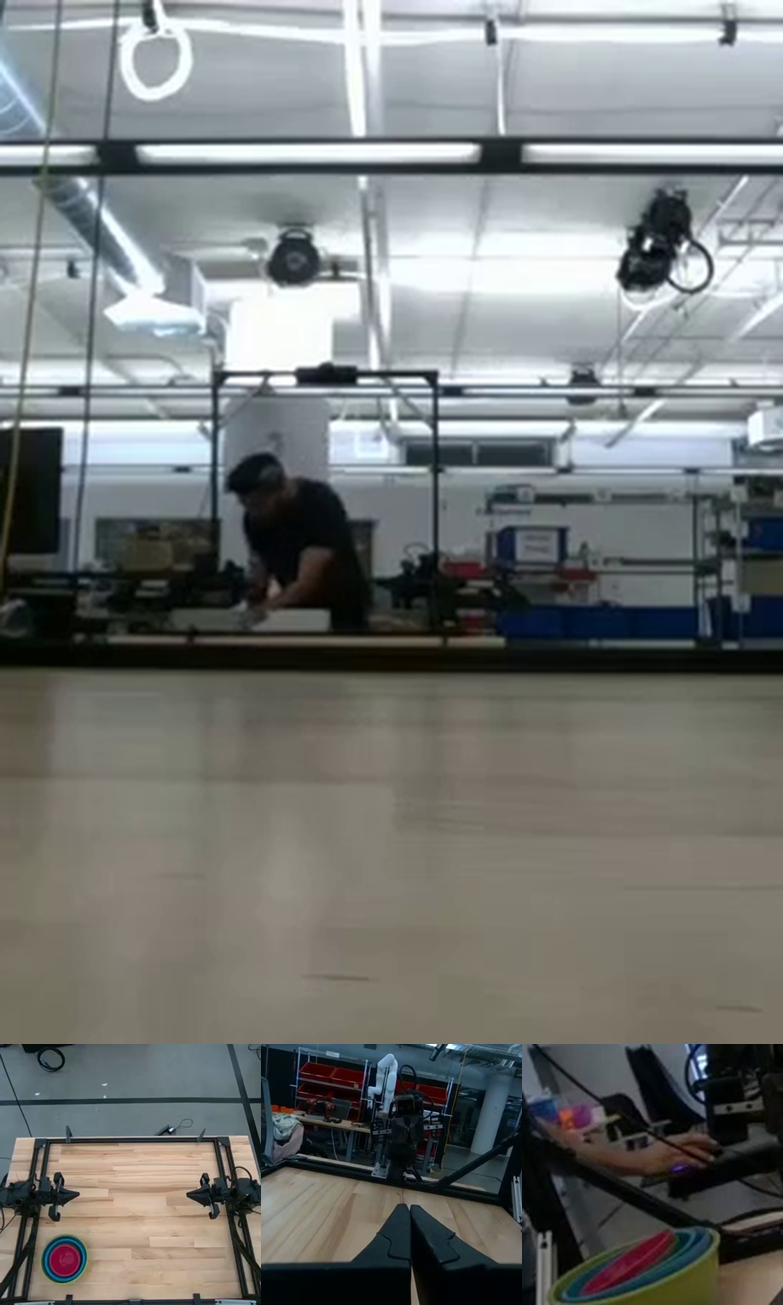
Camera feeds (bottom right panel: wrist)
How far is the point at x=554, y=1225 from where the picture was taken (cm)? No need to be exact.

72 cm

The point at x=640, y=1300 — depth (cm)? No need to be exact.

55 cm

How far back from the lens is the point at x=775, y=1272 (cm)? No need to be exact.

68 cm

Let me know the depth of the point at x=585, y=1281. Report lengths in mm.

638 mm

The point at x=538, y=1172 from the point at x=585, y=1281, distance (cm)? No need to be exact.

15 cm

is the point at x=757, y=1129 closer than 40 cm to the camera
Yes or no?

no

